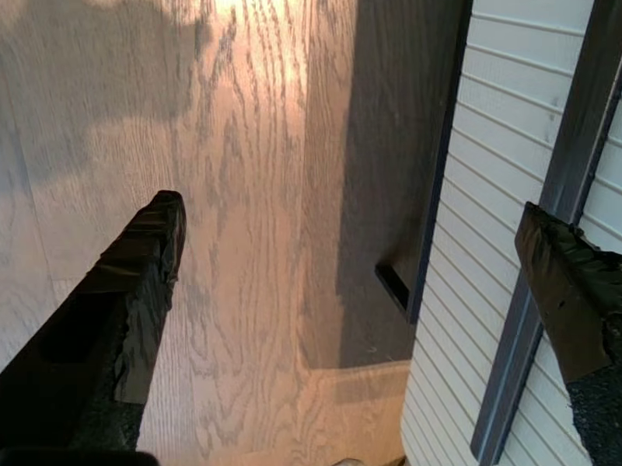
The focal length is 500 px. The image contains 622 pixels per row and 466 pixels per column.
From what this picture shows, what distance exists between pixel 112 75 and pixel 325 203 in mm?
243

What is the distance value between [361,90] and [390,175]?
3.99 inches

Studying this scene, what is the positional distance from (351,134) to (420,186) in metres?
0.107

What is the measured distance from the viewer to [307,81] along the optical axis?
484mm

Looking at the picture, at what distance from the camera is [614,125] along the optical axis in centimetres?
25.3

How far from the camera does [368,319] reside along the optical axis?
646mm

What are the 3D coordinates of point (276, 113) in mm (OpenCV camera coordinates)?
(-34, -116, 491)

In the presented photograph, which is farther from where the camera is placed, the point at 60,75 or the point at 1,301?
the point at 1,301

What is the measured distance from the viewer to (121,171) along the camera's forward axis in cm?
47.5

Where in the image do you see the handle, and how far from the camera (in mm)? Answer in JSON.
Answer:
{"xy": [585, 140], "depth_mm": 262}

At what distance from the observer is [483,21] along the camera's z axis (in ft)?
1.176

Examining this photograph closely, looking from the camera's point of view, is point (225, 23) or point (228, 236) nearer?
point (225, 23)

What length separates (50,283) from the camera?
505mm

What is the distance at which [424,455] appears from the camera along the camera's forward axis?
1.661ft

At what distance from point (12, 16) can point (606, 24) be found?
0.416 m

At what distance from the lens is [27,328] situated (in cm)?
52.0

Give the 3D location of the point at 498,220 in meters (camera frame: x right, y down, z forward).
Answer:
(0.133, -0.008, 0.357)

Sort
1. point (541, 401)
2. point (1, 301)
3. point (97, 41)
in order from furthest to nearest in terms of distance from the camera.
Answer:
1. point (1, 301)
2. point (97, 41)
3. point (541, 401)
